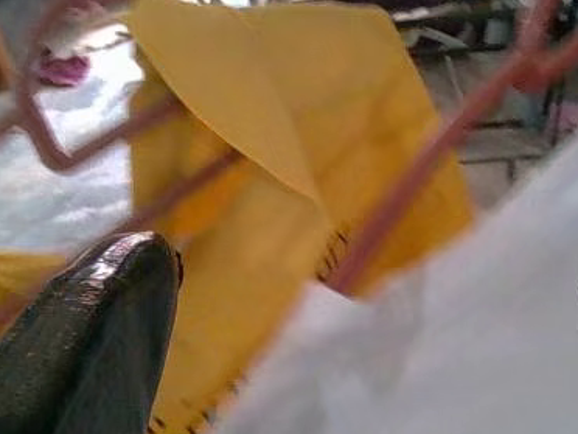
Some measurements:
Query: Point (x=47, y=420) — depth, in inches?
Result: 2.4 inches
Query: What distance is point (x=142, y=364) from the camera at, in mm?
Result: 82 millimeters
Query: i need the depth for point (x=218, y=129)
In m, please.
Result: 0.278 meters
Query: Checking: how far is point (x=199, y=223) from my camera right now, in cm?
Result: 30.4 centimeters
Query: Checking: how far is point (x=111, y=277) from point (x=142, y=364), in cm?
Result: 1.2 centimeters
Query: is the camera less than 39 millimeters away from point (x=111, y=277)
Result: no
